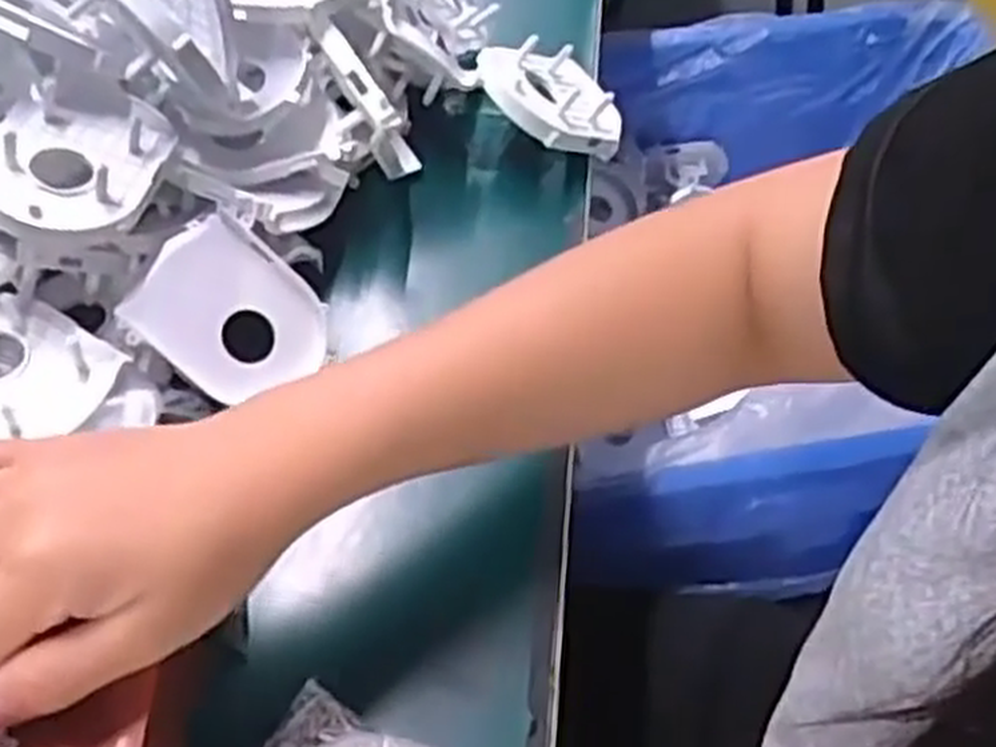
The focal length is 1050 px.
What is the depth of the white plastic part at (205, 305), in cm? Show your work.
Opposite edges: (166, 241), (315, 371)
True size ≈ 8.5 cm
Apparent size = √((315 − 166)² + (371 − 241)²) = 198 px
Distance = focal length × true size / apparent size = 1050 × 8.5 / 198 = 45.1 cm
